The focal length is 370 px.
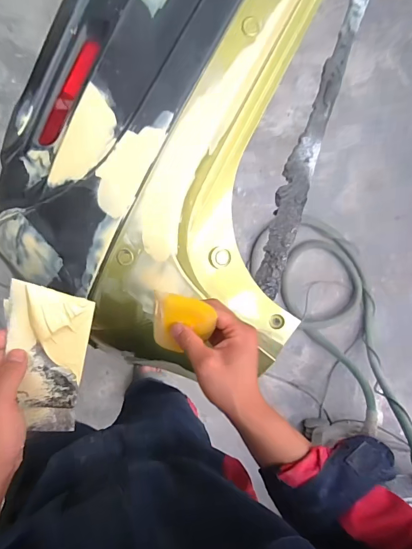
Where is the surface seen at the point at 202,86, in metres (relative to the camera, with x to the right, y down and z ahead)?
(-0.009, -0.255, 0.556)

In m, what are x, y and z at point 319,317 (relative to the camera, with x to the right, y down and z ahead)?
(0.493, 0.202, 1.658)

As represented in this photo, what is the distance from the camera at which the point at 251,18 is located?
22.25 inches

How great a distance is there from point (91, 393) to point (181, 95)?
1190 mm

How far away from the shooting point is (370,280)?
5.764ft

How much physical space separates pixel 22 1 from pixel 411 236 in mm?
1903

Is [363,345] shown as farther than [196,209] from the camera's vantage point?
Yes

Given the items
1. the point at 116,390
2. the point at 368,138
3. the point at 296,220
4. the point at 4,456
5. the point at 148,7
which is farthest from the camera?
the point at 368,138

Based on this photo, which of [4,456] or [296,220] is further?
[296,220]

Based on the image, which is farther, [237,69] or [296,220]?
[296,220]

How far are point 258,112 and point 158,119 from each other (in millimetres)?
186

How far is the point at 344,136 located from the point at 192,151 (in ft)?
4.292

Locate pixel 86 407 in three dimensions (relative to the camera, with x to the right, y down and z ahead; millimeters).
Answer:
(-477, 533, 1388)

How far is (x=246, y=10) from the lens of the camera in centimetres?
56.5

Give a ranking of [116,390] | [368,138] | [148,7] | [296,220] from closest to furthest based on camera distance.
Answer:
[148,7], [296,220], [116,390], [368,138]

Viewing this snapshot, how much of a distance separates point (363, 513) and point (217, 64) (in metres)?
0.590

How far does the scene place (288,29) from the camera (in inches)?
25.85

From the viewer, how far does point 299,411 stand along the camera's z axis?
1.612 metres

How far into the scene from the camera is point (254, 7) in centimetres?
56.6

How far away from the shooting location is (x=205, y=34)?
0.560 m

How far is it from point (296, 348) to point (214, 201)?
45.36 inches

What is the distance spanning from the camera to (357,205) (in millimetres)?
1732

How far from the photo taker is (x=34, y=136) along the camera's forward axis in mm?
596
